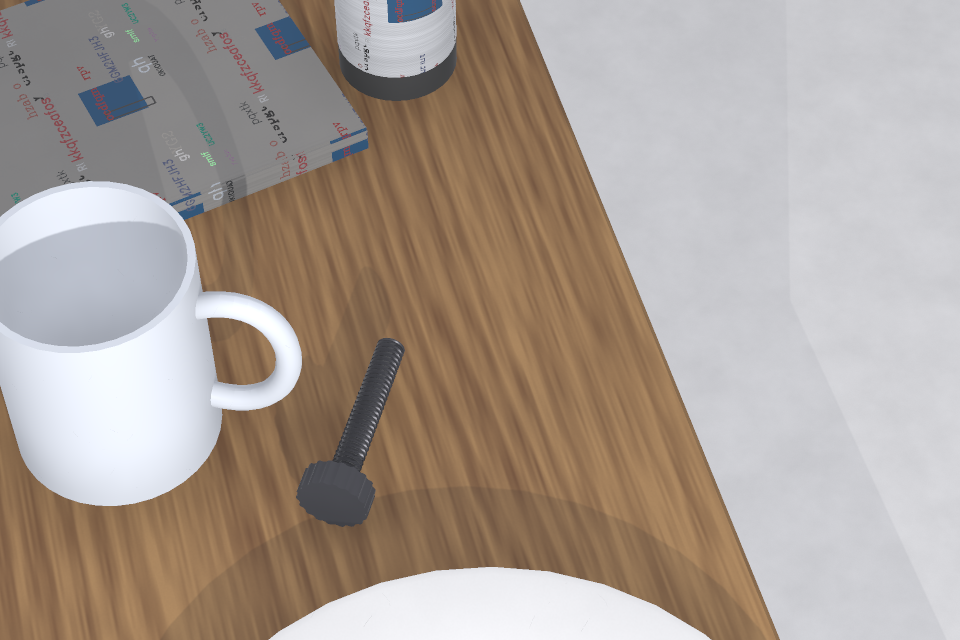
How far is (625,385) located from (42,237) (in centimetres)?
23.9

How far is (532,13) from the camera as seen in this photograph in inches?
91.79

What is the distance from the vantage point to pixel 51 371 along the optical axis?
0.80m

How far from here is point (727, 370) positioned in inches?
80.18

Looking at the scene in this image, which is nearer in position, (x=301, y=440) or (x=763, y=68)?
(x=301, y=440)

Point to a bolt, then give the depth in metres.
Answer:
[342, 476], 0.837 metres

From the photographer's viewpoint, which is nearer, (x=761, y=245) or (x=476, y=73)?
(x=476, y=73)

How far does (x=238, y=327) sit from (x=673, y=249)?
124.6cm

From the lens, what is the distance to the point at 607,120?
223.4 cm

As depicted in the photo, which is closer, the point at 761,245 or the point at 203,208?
the point at 203,208

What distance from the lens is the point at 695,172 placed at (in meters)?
2.19

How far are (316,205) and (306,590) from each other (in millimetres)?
194

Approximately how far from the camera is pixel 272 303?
36.40 inches

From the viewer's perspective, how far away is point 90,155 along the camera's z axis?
0.96 metres

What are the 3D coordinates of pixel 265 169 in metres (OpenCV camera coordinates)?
(-0.093, -0.065, 0.956)

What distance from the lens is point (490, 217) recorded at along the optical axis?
3.127 feet

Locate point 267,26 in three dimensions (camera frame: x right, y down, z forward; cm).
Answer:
(-9.7, -13.4, 100.9)

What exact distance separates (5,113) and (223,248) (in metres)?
0.12
